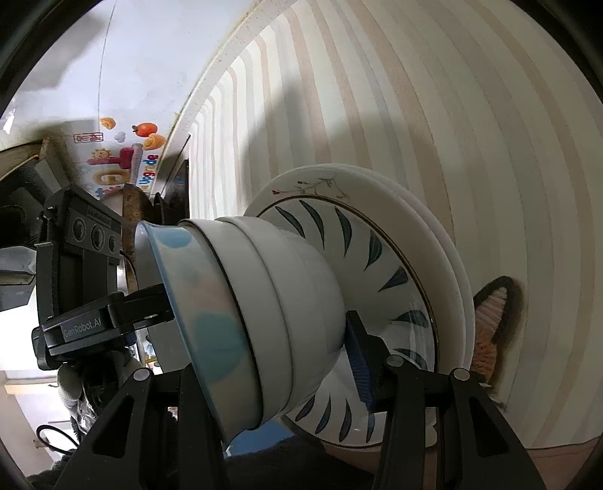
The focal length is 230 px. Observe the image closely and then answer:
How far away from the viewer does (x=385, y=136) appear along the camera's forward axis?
13.2 centimetres

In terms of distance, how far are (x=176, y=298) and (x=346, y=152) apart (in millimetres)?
148

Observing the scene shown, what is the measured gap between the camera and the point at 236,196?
0.282 metres

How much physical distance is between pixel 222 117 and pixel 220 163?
3.20 inches

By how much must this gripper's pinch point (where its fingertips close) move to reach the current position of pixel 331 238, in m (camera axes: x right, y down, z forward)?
(0.017, -0.047, 0.009)

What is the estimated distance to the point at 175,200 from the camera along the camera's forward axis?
525 mm

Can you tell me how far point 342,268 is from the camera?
0.443 ft

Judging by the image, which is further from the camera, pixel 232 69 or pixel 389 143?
pixel 232 69

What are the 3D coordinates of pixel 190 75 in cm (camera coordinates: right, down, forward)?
(-18.7, -30.9, 27.5)

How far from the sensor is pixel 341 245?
133mm

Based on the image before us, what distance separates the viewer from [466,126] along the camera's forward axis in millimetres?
91

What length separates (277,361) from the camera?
7.8cm

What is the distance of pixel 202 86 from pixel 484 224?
1.455 feet

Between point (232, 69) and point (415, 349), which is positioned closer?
point (415, 349)

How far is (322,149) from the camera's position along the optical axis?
0.565 feet

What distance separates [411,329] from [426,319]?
0.051 ft

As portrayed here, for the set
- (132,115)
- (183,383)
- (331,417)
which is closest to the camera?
(183,383)

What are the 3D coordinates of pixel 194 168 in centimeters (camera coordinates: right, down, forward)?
(-21.5, -17.8, 41.5)

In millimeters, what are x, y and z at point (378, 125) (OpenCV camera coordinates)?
(53, -89, 134)

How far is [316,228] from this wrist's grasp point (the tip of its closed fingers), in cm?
5.7

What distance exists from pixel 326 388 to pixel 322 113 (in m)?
0.223

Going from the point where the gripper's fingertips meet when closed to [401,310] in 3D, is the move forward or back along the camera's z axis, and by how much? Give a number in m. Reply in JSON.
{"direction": "back", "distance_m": 0.021}

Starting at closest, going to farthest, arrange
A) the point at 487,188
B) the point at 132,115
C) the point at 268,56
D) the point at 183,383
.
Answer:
1. the point at 183,383
2. the point at 487,188
3. the point at 268,56
4. the point at 132,115

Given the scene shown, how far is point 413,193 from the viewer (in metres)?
0.125

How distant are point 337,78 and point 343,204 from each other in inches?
4.73

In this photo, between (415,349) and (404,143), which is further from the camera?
(404,143)

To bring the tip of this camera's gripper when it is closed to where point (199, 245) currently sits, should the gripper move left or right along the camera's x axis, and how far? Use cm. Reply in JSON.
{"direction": "left", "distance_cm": 3.8}
